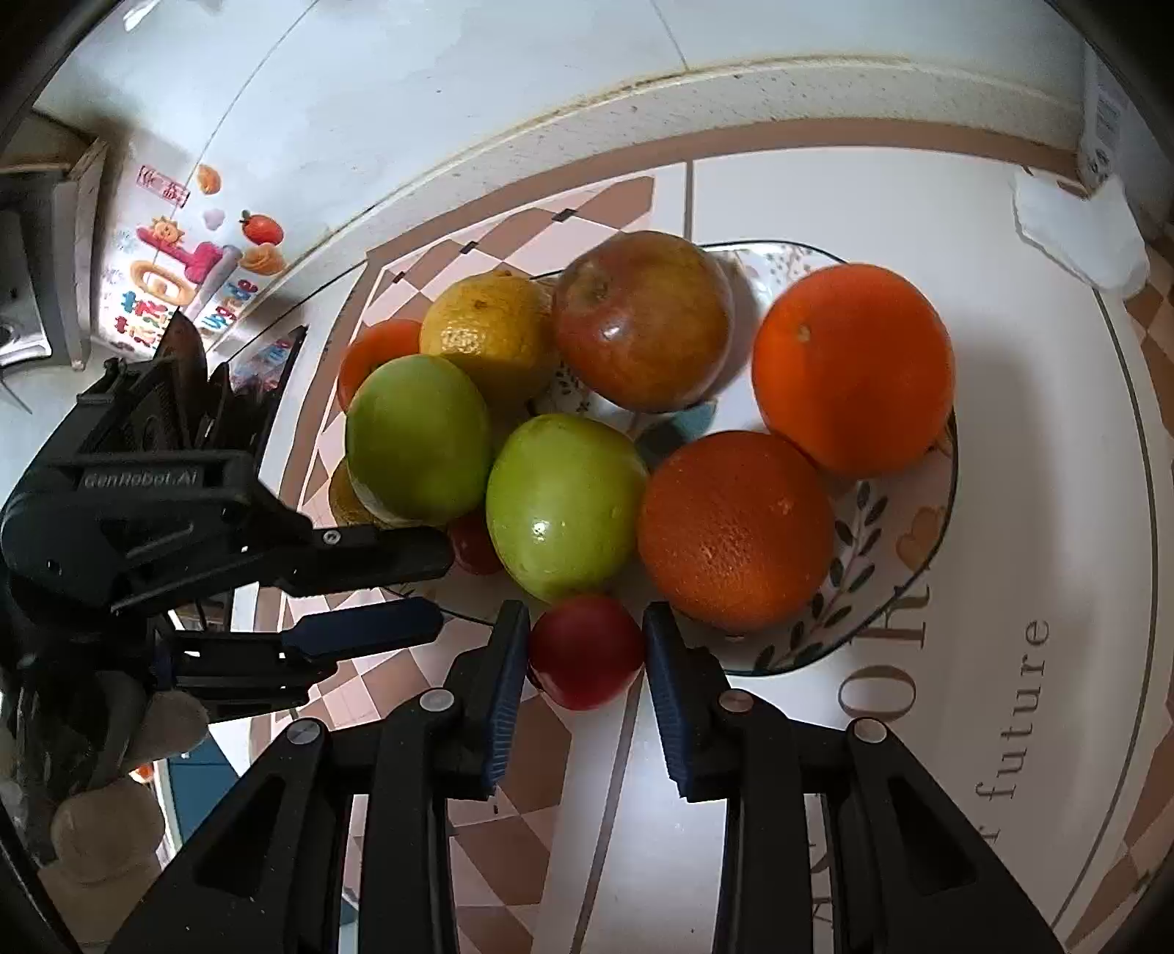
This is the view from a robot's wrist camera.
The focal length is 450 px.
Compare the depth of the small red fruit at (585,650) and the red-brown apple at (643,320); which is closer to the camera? small red fruit
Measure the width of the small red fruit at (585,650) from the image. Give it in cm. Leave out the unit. 2.8
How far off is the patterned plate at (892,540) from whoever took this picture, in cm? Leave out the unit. 11.1
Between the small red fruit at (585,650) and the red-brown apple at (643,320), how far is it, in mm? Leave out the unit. 94
